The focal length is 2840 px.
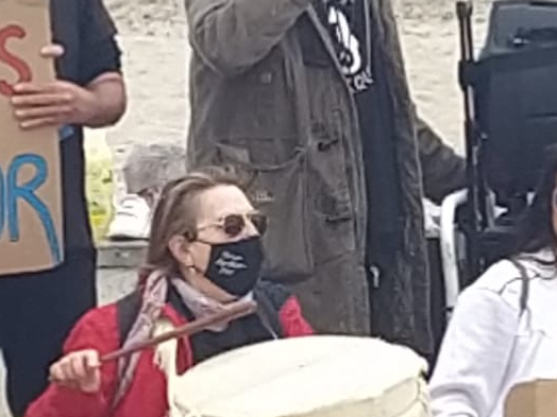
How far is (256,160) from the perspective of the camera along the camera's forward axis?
6167 millimetres

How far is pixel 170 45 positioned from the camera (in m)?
21.4

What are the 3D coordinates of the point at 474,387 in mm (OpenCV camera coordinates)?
(425, 390, 6155)

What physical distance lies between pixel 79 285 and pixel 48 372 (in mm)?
198

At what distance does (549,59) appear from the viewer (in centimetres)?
685

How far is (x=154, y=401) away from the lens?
5.56 metres

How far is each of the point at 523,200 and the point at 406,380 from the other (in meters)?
1.32

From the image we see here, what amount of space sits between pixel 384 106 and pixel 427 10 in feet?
58.4

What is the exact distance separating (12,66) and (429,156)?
172 centimetres

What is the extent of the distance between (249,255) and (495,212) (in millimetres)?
1340

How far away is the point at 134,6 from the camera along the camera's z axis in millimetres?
23541

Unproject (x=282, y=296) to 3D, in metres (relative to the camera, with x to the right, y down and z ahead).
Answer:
(0.01, 0.18, 5.83)

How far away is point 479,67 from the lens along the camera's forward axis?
6820 millimetres

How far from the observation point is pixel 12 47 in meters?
5.61

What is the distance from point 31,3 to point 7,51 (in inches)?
4.2

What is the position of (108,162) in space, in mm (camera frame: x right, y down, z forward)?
(-523, -141, 8775)

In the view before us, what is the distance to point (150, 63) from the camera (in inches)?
787

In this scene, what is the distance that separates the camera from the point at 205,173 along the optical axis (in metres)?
5.84
